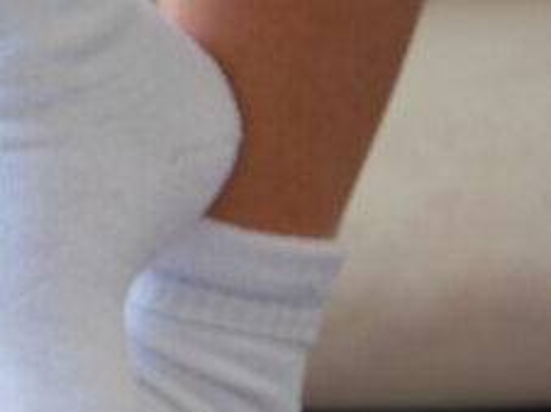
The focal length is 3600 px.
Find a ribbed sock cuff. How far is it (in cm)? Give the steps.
Location: (242, 279)
Edges: (142, 276), (332, 281)
Size in pixels = √((332 − 142)² + (281 − 276)²) = 190 px
True size ≈ 7.2 cm
Depth = focal length × true size ÷ size in pixels = 3600 × 7.2 ÷ 190 = 136.4 cm
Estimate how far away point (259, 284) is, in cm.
135.9
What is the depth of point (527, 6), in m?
1.865
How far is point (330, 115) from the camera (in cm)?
135.0
